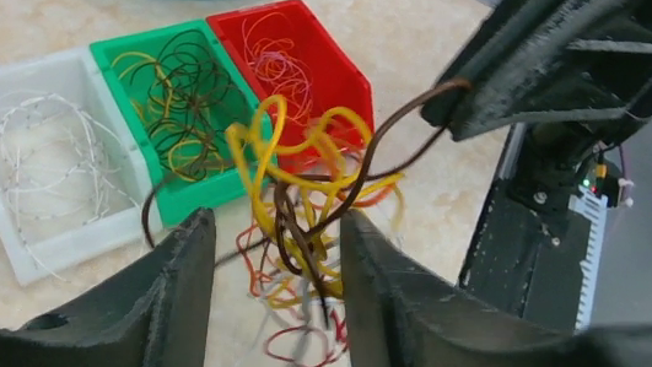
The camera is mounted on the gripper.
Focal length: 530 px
If the gripper were moved to the right, would it end up farther from the green plastic bin at x=182, y=46?
1) Yes 2) No
1
From the gripper, is the red plastic bin at x=254, y=30 toward the left or right edge of the image?
1) left 2) right
1
